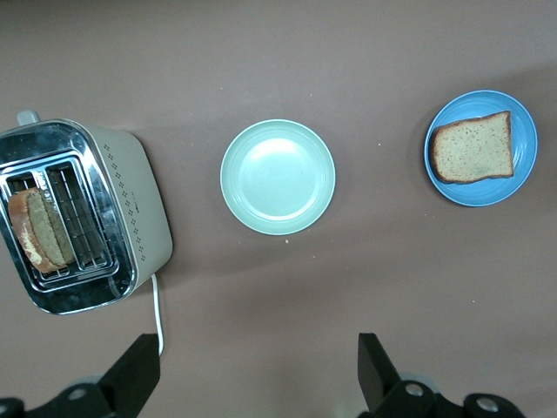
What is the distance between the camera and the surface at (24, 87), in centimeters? approximately 57.6 centimeters
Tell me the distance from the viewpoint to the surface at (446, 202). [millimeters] approximately 615 millimeters
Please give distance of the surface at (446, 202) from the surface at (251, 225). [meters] approximately 0.360 meters
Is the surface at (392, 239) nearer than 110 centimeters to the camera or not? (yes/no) yes
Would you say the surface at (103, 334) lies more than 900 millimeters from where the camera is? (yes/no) no
